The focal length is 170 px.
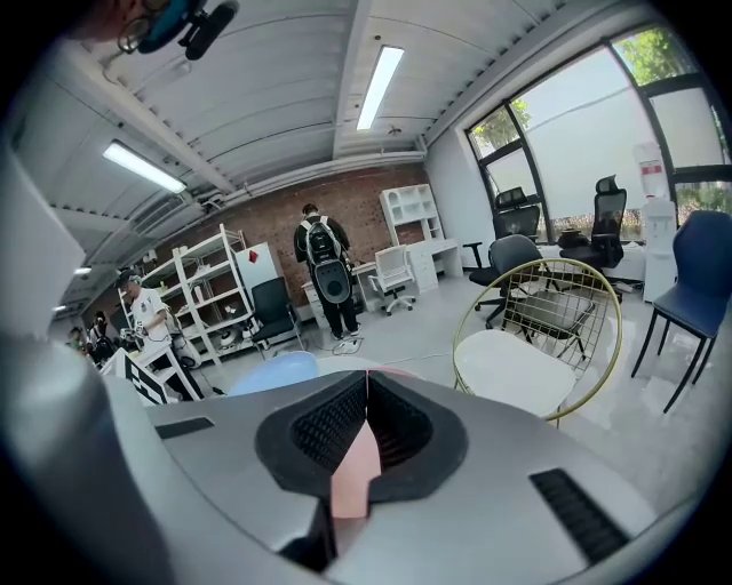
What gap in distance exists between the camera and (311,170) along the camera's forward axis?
2.34 meters

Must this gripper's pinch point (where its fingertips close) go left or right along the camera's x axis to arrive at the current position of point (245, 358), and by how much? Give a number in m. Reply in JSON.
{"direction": "left", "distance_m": 1.794}

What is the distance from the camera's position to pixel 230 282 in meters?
2.53

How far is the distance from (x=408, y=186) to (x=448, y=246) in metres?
1.29

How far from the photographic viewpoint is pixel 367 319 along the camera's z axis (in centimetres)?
239.3

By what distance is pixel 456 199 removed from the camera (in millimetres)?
2733

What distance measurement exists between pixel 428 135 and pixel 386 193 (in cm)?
146.2

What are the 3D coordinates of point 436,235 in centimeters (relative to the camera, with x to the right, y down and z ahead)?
(128.7, -98.2, 314.4)

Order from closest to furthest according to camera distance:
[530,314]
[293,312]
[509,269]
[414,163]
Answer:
1. [530,314]
2. [509,269]
3. [293,312]
4. [414,163]

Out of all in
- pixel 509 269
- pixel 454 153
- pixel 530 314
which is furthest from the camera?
pixel 454 153

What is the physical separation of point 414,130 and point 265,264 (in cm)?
334.2

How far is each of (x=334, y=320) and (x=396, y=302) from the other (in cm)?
89.8

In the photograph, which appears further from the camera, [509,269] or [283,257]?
[283,257]

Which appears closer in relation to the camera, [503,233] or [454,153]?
[503,233]

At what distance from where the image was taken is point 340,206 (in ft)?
9.49

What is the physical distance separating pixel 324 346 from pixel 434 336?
4.013 feet

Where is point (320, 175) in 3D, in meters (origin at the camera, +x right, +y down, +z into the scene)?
(-0.820, -1.886, 2.577)

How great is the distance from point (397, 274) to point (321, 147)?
240.5 cm

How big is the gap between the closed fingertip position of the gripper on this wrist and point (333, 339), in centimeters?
207.8

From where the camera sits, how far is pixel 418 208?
9.681ft

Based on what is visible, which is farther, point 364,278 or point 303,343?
point 364,278

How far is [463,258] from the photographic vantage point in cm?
308.2

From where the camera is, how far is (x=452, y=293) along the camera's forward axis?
235.1 cm

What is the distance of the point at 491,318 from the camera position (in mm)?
1295

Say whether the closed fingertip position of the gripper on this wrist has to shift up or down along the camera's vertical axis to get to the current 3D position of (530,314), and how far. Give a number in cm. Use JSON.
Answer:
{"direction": "down", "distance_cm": 8.2}

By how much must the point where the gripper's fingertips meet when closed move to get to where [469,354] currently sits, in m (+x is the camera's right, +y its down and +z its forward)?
(0.361, 0.188, 0.435)

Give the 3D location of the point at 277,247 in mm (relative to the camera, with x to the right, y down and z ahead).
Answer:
(-1570, -676, 2719)
